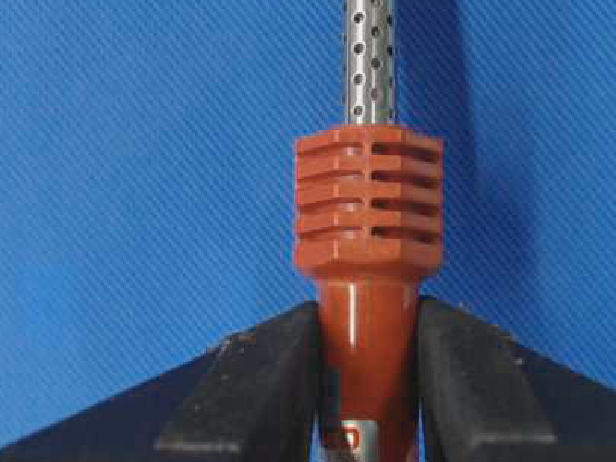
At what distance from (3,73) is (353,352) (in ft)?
0.282

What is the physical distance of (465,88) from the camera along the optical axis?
0.579 feet

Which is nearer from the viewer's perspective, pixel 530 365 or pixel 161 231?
pixel 530 365

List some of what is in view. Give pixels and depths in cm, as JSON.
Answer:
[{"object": "soldering iron", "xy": [365, 352], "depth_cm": 15.2}, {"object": "perforated silver shaft", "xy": [370, 18], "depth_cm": 16.0}]

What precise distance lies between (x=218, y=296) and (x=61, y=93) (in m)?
0.047

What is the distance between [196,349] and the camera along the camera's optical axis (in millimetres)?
184

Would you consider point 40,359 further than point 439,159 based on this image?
Yes

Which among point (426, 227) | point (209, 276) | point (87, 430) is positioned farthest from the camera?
point (209, 276)

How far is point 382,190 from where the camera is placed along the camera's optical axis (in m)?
0.151

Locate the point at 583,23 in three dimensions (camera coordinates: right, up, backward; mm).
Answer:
(49, 37, -174)

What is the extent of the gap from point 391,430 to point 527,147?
2.30 inches

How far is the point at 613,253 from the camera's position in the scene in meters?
0.174

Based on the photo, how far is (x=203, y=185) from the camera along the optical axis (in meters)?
0.183

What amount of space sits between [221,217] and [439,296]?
0.140 ft

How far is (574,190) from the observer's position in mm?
175

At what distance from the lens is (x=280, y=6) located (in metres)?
0.181

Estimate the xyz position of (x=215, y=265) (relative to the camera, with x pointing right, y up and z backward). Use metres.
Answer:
(-0.017, -0.006, -0.183)

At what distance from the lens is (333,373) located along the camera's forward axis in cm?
15.3
